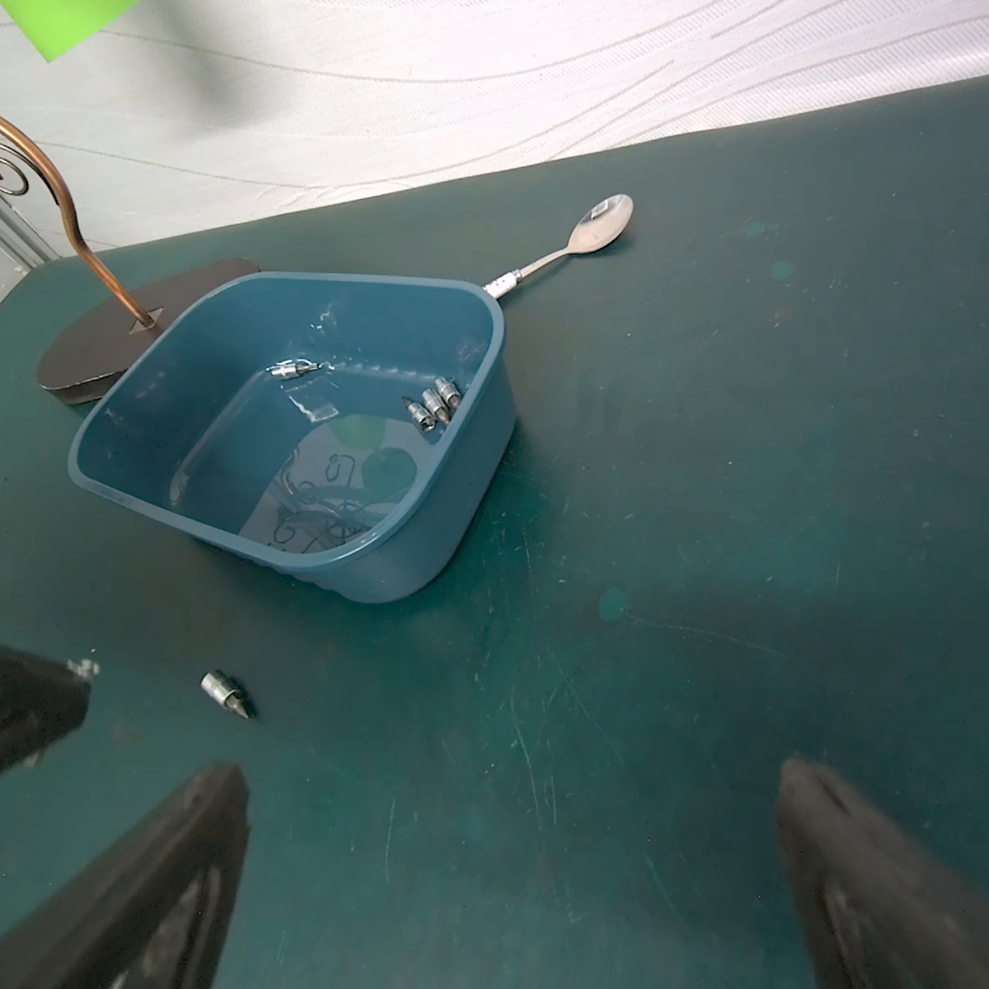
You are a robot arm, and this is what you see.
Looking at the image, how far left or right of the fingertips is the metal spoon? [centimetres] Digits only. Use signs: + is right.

7.5

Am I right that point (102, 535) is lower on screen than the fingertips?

no

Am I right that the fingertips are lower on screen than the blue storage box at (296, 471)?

yes

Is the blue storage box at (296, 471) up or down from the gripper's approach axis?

down

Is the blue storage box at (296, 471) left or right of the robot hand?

left

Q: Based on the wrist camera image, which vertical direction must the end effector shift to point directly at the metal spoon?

up

